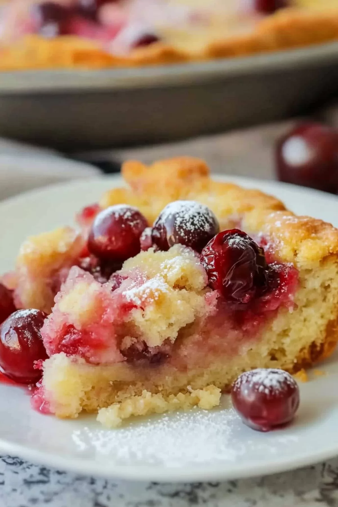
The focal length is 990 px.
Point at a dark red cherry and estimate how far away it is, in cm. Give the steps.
Location: (235, 266)
Opposite edges: (217, 234), (253, 297)
Span in the image = sqrt((253 - 217)^2 + (297 - 234)^2) = 73 px
Physical span ≈ 2.1 cm
Distance = focal length * physical span / span in the image = 990 * 2.1 / 73 = 28.5 cm
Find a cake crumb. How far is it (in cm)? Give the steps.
Location: (159, 405)
Opposite edges: (98, 415), (220, 394)
Span in the image = sqrt((220 - 98)^2 + (415 - 394)^2) = 124 px
Physical span ≈ 3.5 cm
Distance = focal length * physical span / span in the image = 990 * 3.5 / 124 = 27.9 cm
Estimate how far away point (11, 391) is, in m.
0.283
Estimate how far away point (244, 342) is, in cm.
29.7
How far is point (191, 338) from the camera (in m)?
0.293
